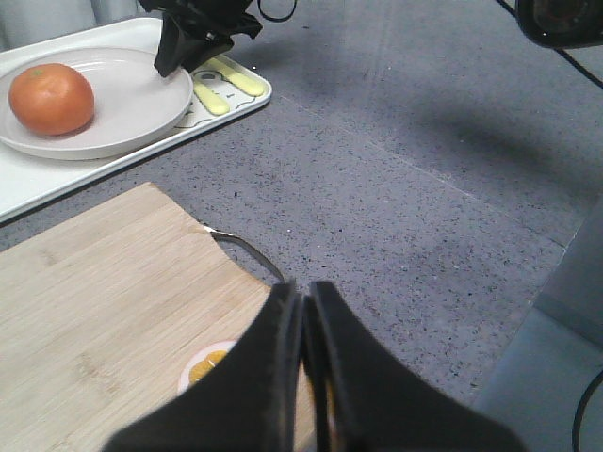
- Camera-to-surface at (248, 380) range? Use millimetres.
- 74 millimeters
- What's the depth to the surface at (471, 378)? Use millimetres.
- 302 millimeters
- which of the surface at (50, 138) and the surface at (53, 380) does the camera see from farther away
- The surface at (50, 138)
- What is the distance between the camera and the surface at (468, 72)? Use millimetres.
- 613 millimeters
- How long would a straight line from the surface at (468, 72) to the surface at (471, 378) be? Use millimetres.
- 436 millimeters
